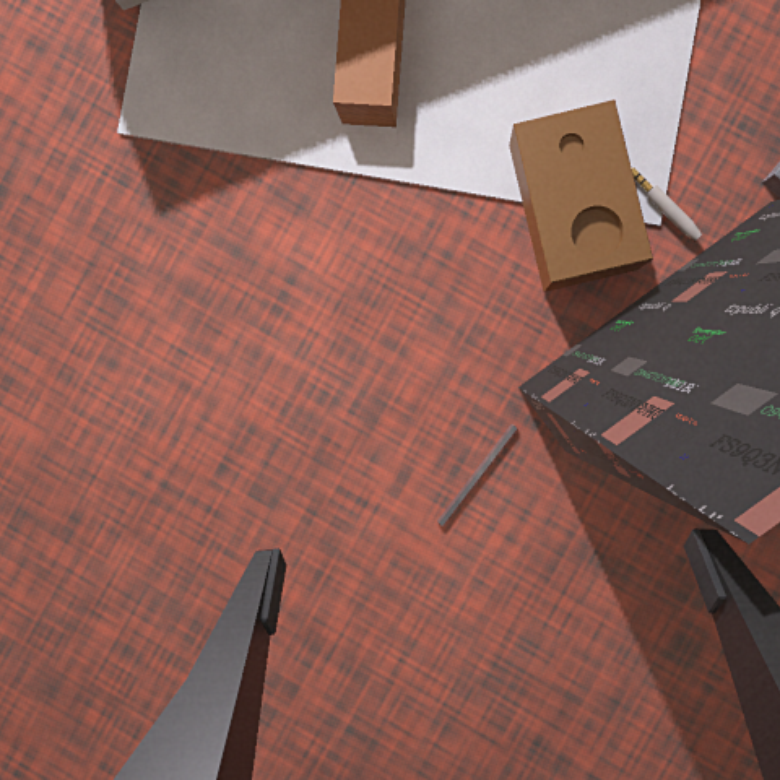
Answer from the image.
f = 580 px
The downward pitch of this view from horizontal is 83 deg.
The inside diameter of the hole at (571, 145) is 1 cm.
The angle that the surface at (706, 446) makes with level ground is 78 deg.
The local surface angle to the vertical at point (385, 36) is 90 deg.
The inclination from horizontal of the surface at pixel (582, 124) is 1 deg.
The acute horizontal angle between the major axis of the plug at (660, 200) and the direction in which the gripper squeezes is 49 deg.
